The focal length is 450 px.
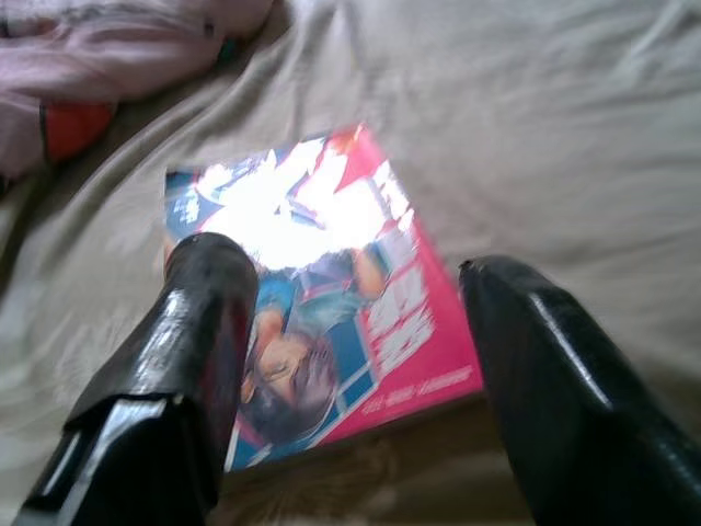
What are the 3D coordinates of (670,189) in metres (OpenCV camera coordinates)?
(0.187, -0.041, 0.251)

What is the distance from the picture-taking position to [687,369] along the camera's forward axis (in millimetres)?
188

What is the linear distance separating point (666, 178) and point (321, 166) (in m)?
0.212

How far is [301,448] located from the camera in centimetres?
18.0

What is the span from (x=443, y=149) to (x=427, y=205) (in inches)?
2.31

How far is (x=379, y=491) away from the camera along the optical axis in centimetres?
18.0

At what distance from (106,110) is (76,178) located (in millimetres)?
66

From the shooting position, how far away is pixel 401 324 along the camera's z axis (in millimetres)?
211

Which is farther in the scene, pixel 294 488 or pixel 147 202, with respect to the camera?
pixel 147 202

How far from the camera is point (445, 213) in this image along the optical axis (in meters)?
0.264

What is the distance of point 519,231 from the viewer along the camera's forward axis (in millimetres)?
246

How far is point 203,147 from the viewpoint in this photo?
348 mm

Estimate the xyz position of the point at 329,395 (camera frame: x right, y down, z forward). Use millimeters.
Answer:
(-9, 60, 194)

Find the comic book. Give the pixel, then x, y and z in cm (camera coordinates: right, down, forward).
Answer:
(328, 319), at (-1.0, 3.0, 21.9)

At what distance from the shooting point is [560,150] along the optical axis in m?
0.288

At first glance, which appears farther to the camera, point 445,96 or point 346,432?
point 445,96

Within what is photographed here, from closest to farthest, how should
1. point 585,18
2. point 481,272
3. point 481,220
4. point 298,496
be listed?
point 481,272
point 298,496
point 481,220
point 585,18

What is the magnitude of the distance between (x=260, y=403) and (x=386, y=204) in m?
0.138
